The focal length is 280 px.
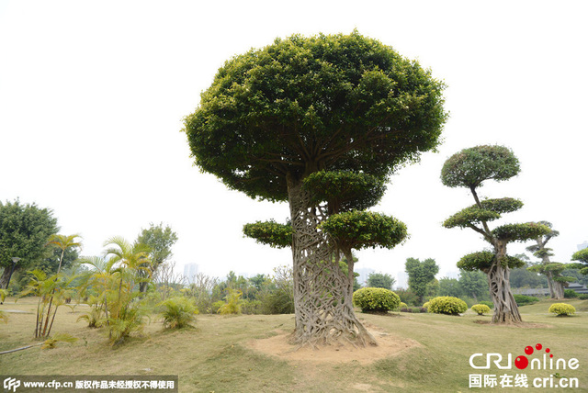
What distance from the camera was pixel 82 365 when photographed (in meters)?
5.89

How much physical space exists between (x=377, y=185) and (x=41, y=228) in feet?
105

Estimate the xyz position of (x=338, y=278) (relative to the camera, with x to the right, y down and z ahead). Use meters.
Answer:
(1.16, 2.14, 7.33)

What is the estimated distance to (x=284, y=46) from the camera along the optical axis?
7.25 m

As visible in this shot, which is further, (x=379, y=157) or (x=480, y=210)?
(x=480, y=210)

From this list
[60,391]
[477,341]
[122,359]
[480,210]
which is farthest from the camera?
[480,210]

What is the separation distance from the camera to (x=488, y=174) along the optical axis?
13.2 m

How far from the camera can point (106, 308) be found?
23.8 feet

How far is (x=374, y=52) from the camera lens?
281 inches

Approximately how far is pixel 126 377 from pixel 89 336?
4457 mm

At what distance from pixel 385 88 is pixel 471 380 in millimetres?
6230

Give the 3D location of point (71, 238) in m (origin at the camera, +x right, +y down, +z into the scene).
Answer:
(-6.50, 1.22, 8.20)

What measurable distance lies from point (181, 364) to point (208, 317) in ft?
25.4

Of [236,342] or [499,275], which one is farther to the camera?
[499,275]

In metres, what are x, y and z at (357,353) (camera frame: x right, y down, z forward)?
(1.40, 3.45, 6.16)

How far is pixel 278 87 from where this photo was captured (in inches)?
267

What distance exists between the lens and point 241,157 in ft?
25.2

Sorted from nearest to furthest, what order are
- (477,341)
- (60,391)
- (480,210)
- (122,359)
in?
(60,391), (122,359), (477,341), (480,210)

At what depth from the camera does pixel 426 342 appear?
7.70 meters

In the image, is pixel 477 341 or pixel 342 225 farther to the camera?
pixel 477 341

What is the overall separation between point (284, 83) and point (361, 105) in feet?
6.44

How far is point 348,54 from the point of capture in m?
7.25

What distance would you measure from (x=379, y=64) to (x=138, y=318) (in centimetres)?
927
